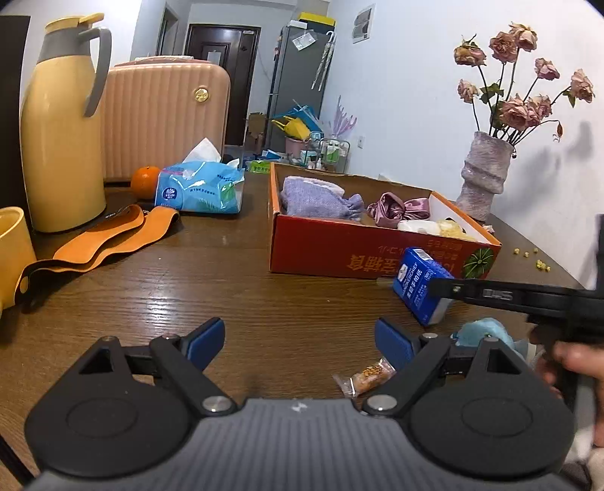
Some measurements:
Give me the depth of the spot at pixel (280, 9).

Around 3308 mm

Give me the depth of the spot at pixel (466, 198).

Around 685 mm

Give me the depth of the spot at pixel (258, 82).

Around 3996 mm

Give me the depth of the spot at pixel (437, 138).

Around 1132 mm

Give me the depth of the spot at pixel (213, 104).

Around 432 mm

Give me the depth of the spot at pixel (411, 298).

Around 284 mm

